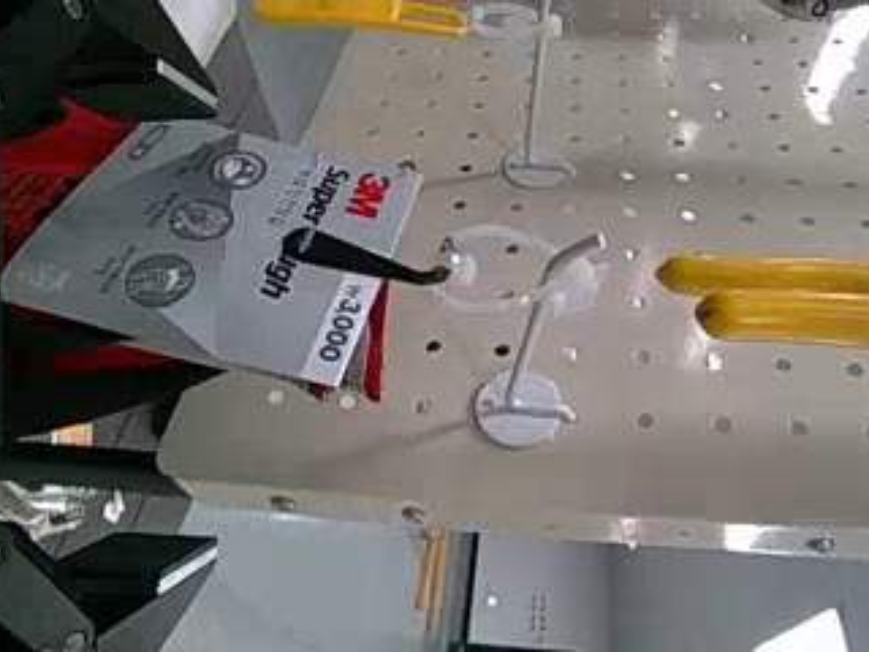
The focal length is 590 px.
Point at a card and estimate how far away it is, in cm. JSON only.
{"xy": [229, 251], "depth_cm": 15.3}
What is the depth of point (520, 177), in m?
0.308
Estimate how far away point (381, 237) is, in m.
0.163
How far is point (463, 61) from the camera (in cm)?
38.0
